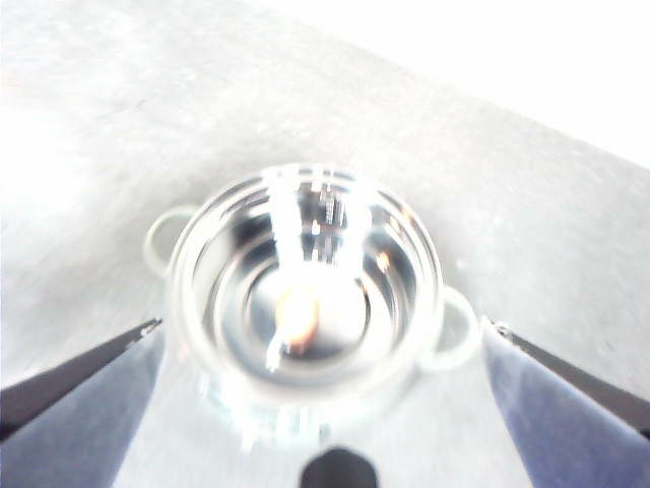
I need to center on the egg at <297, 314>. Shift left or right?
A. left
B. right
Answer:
A
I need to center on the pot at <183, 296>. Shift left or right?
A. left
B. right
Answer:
A
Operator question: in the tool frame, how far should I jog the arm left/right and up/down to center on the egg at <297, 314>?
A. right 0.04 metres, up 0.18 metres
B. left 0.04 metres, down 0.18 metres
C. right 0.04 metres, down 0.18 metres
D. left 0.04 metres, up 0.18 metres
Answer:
B
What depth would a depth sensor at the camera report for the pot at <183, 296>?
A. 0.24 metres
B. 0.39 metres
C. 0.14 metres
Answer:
B
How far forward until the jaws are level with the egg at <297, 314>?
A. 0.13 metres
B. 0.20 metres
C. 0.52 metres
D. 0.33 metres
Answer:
D
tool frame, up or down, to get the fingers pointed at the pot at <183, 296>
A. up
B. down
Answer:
B
